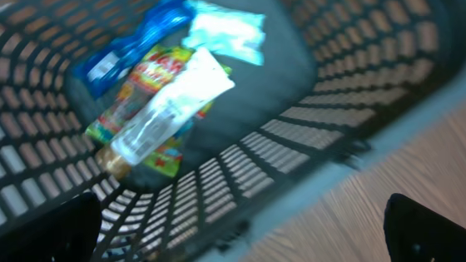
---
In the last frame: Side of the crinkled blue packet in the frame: left.
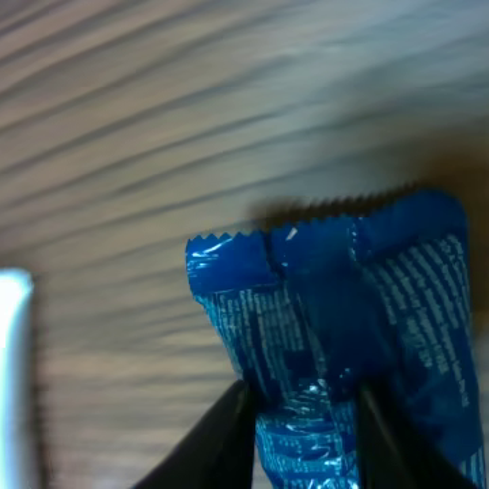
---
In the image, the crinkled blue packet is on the right.
